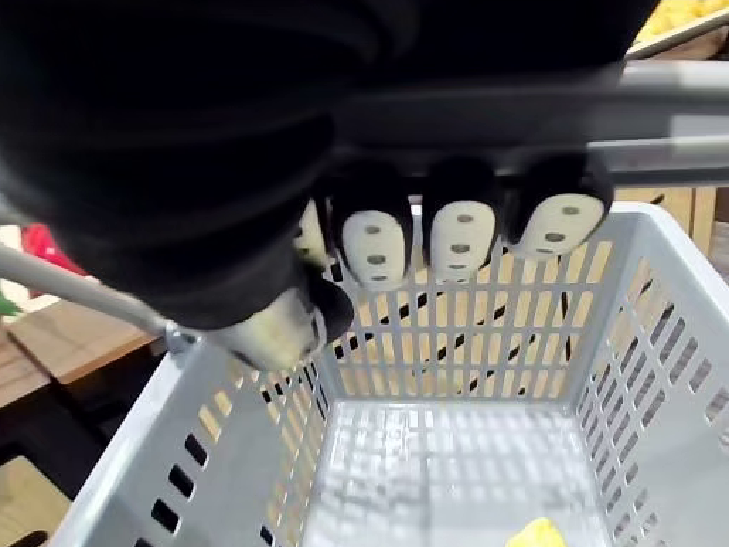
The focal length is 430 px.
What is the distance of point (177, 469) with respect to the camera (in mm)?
179

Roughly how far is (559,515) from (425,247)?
0.287 meters

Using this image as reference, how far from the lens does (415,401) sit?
370 mm

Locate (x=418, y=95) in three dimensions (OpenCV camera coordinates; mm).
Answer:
(9, -29, 71)

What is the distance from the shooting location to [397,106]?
0.073 meters

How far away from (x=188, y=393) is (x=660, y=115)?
18.9cm

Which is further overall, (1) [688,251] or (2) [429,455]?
(2) [429,455]

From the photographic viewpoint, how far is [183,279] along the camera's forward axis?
6.5 centimetres

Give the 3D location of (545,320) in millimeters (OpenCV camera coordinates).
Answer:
(134, 35, 312)

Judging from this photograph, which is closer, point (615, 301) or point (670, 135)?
point (670, 135)

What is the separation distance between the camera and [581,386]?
33.2 centimetres

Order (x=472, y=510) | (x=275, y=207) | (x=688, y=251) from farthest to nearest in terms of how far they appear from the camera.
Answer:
(x=472, y=510) → (x=688, y=251) → (x=275, y=207)

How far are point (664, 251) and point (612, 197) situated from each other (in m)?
0.184

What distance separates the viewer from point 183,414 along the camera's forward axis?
0.183 m

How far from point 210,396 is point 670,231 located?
0.254 m

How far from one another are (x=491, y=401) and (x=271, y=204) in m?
0.345

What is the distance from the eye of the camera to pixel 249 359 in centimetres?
9.9

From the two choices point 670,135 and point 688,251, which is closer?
point 670,135

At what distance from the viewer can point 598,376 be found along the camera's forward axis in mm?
304

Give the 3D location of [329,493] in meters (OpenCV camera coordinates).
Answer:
(-0.026, 0.166, 0.319)

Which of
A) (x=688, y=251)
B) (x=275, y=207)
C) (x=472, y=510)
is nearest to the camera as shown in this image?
(x=275, y=207)

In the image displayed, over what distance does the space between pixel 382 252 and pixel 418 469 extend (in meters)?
0.286

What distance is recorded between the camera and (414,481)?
1.049 ft
